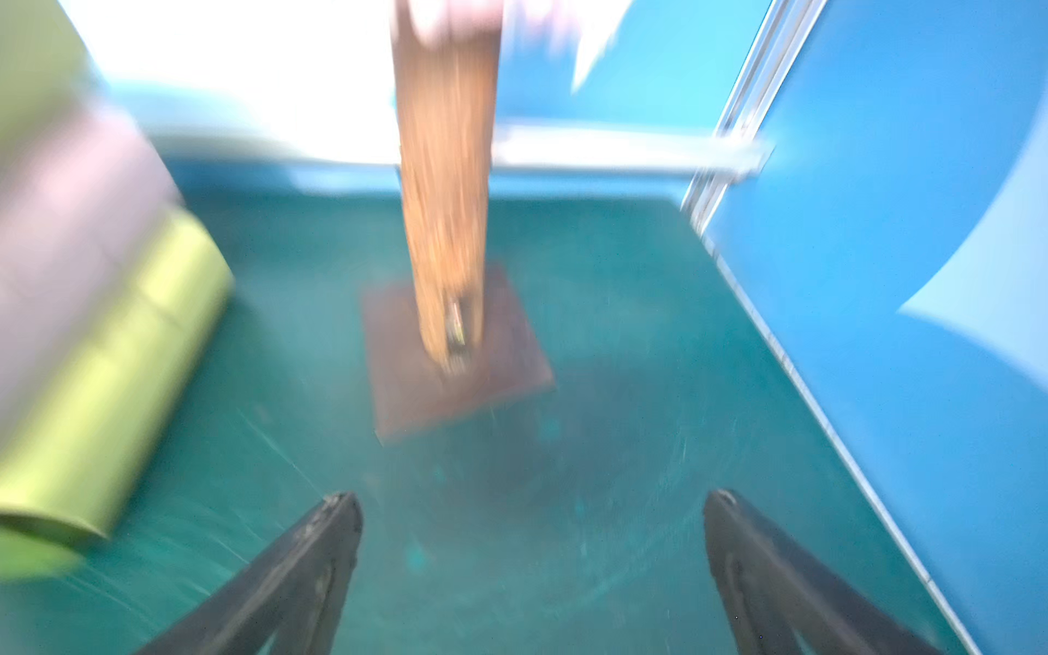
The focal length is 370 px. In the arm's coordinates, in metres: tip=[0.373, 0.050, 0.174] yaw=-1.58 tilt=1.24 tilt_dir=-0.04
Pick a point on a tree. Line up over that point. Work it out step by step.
Tree: at (446, 188)
Where the gripper would land: (493, 624)
Error right in the picture ~ -0.043 m
Error up in the picture ~ 0.155 m
Picture right, in the arm's axes = (cos(yaw), sin(yaw)) = (cos(-1.58), sin(-1.58)) = (-0.009, -1.000)
Picture up, in the arm's axes = (-sin(yaw), cos(yaw)) = (1.000, -0.009)
Move = error right * picture right + error up * picture up = -0.043 * (-0.009, -1.000) + 0.155 * (1.000, -0.009) = (0.155, 0.042) m
Target = tip + move = (0.373, 0.050) + (0.155, 0.042) = (0.528, 0.092) m
Distance to move = sqrt(0.155**2 + 0.042**2) = 0.161 m
Lined up already (within 0.02 m)? 0.161 >= 0.02, so no
